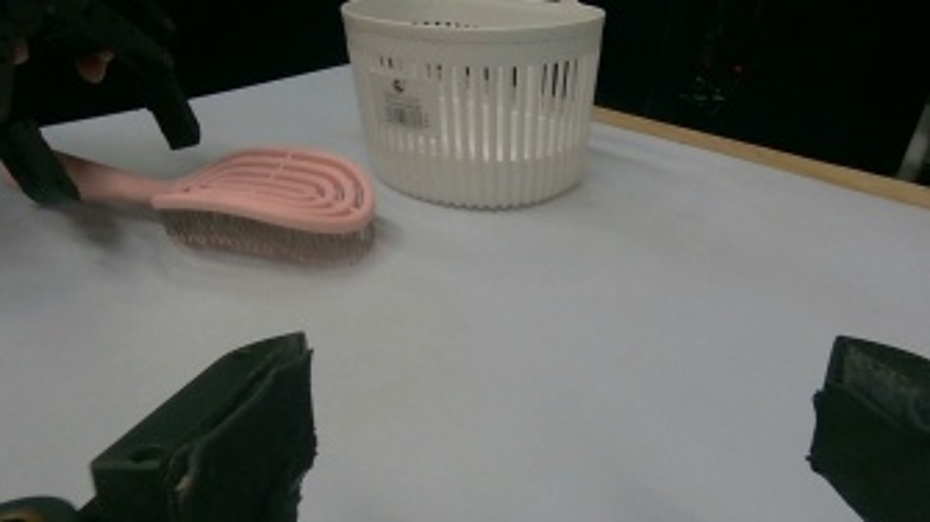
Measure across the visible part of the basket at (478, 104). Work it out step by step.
Actual span ≈ 13.8 cm
Edge pixels: (359, 104), (592, 104)
Span in the image = 592 − 359 = 233 px
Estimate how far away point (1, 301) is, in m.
0.284
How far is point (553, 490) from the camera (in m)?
0.195
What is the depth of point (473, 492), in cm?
19.4
